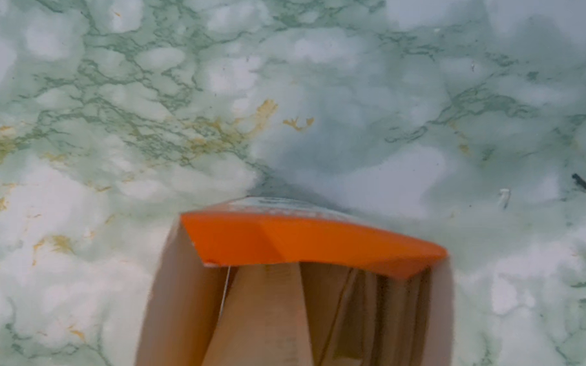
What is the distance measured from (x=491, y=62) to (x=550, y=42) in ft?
0.083

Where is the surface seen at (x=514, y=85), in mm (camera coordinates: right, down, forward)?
(95, -39, 194)

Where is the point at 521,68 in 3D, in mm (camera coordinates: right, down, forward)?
(98, -46, 194)

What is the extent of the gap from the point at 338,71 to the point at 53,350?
18.6 centimetres

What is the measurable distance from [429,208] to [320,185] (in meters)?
0.048

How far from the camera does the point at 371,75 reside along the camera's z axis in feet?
0.652

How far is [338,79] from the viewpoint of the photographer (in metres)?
0.200

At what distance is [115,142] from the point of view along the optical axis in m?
0.207

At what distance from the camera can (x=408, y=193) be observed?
19.5 cm

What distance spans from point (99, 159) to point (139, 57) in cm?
5.0

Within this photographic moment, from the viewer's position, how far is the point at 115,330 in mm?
202

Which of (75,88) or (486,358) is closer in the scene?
(486,358)

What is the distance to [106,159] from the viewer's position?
0.207 metres

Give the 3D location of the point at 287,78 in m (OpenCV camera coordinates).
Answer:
(-0.003, -0.045, 0.202)

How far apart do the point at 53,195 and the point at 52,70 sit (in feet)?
0.193

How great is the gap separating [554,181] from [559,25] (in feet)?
0.206

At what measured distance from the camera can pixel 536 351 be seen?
18.7 cm

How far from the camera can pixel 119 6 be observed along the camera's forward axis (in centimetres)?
21.0

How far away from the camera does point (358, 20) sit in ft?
0.658
